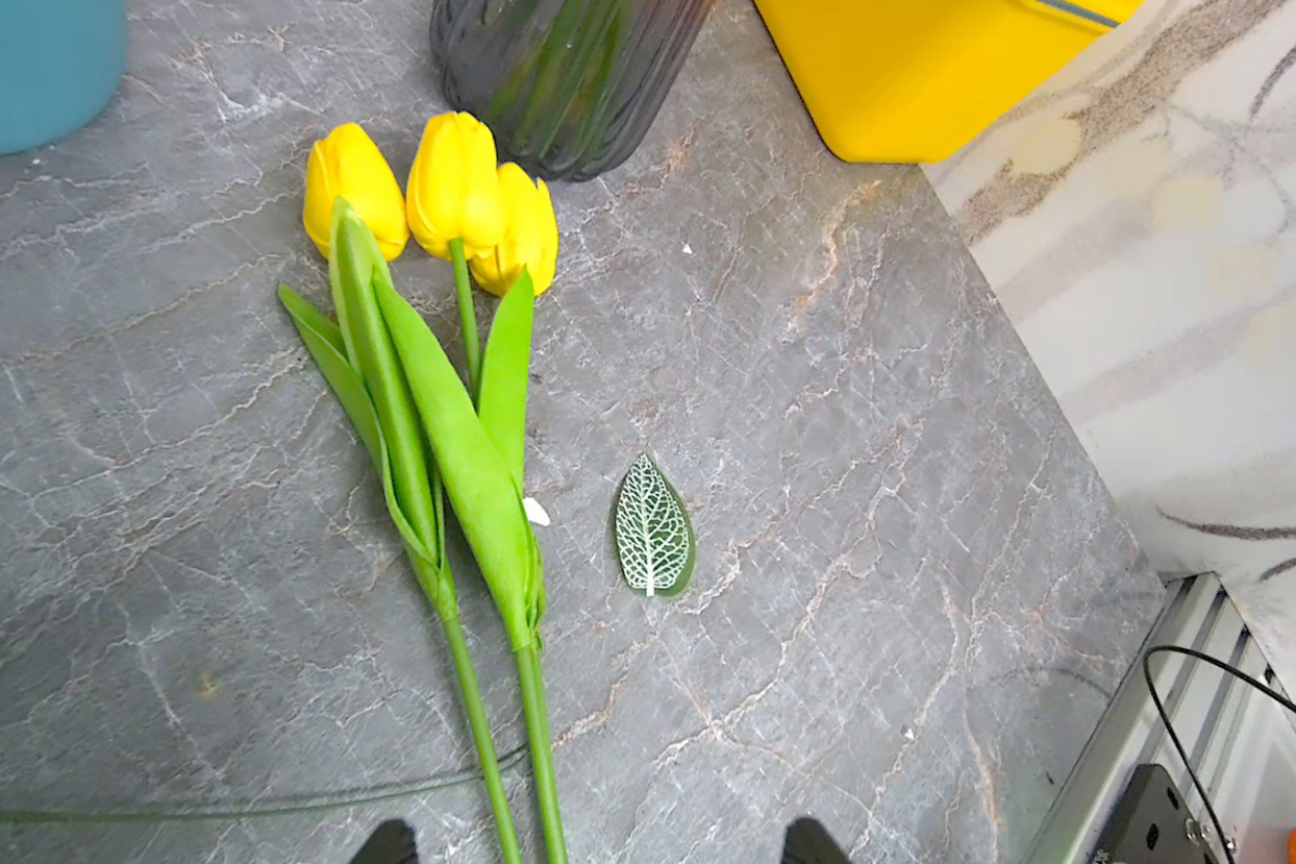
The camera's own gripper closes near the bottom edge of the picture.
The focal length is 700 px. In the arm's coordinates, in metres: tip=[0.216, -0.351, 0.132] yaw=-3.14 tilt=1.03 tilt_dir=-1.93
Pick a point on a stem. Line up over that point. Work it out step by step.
Stem: at (466, 296)
Going straight down, the gripper lands at: (364, 846)
Offset right in the picture ≈ 0.003 m
Offset up in the picture ≈ 0.151 m
Picture right, in the arm's axes = (cos(yaw), sin(yaw)) = (cos(-3.14), sin(-3.14)) = (-1.000, -0.002)
Picture up, in the arm's axes = (-sin(yaw), cos(yaw)) = (0.002, -1.000)
Move = offset right · picture right + offset up · picture up = 0.003 · (-1.000, -0.002) + 0.151 · (0.002, -1.000) = (-0.003, -0.151) m
Goal = tip + move = (0.216, -0.351) + (-0.003, -0.151) = (0.213, -0.502) m
Length of the move = √((-0.003)² + (-0.151)²) = 0.151 m
Lined up already (within 0.02 m)? 0.151 ≥ 0.02, so no
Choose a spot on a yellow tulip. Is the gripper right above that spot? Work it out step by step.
Yellow tulip: at (348, 174)
Going straight down, the gripper lands at: (364, 846)
Offset right in the picture ≈ -0.040 m
Offset up in the picture ≈ 0.179 m
Picture right, in the arm's axes = (cos(yaw), sin(yaw)) = (cos(-3.14), sin(-3.14)) = (-1.000, -0.002)
Picture up, in the arm's axes = (-sin(yaw), cos(yaw)) = (0.002, -1.000)
Move = offset right · picture right + offset up · picture up = -0.040 · (-1.000, -0.002) + 0.179 · (0.002, -1.000) = (0.040, -0.179) m
Goal = tip + move = (0.216, -0.351) + (0.040, -0.179) = (0.256, -0.530) m
Length of the move = √(0.040² + (-0.179)²) = 0.183 m
Lined up (within 0.02 m)? 0.183 ≥ 0.02, so no
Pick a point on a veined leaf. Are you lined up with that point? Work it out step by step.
Veined leaf: at (653, 526)
Going straight down, the gripper lands at: (364, 846)
Offset right in the picture ≈ 0.096 m
Offset up in the picture ≈ 0.104 m
Picture right, in the arm's axes = (cos(yaw), sin(yaw)) = (cos(-3.14), sin(-3.14)) = (-1.000, -0.002)
Picture up, in the arm's axes = (-sin(yaw), cos(yaw)) = (0.002, -1.000)
Move = offset right · picture right + offset up · picture up = 0.096 · (-1.000, -0.002) + 0.104 · (0.002, -1.000) = (-0.096, -0.104) m
Goal = tip + move = (0.216, -0.351) + (-0.096, -0.104) = (0.120, -0.455) m
Length of the move = √((-0.096)² + (-0.104)²) = 0.142 m
Lined up (within 0.02 m)? 0.142 ≥ 0.02, so no
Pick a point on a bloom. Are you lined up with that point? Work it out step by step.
Bloom: at (528, 248)
Going straight down, the gripper lands at: (364, 846)
Offset right in the picture ≈ 0.023 m
Offset up in the picture ≈ 0.179 m
Picture right, in the arm's axes = (cos(yaw), sin(yaw)) = (cos(-3.14), sin(-3.14)) = (-1.000, -0.002)
Picture up, in the arm's axes = (-sin(yaw), cos(yaw)) = (0.002, -1.000)
Move = offset right · picture right + offset up · picture up = 0.023 · (-1.000, -0.002) + 0.179 · (0.002, -1.000) = (-0.023, -0.179) m
Goal = tip + move = (0.216, -0.351) + (-0.023, -0.179) = (0.193, -0.530) m
Length of the move = √((-0.023)² + (-0.179)²) = 0.180 m
Lined up (within 0.02 m)? 0.180 ≥ 0.02, so no
